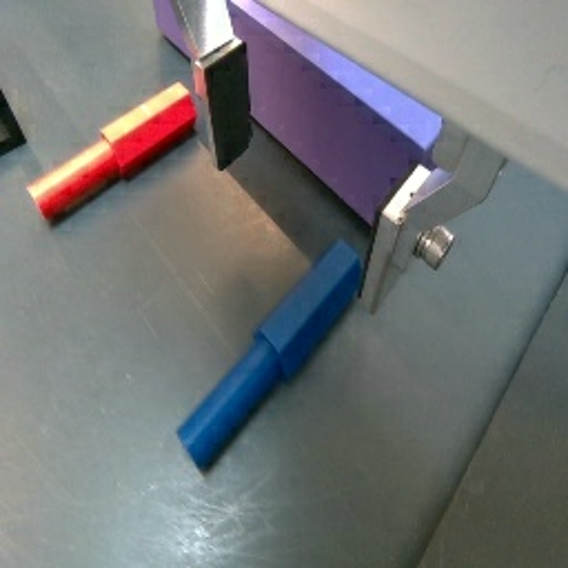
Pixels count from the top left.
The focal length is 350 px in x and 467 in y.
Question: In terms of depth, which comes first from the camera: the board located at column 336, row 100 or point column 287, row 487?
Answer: point column 287, row 487

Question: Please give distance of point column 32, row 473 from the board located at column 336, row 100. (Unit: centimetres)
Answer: 18.3

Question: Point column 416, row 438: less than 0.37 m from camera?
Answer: yes

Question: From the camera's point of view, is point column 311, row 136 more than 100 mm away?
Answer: yes

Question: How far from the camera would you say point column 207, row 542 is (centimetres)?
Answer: 12.9

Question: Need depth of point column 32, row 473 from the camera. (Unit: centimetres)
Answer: 13.7

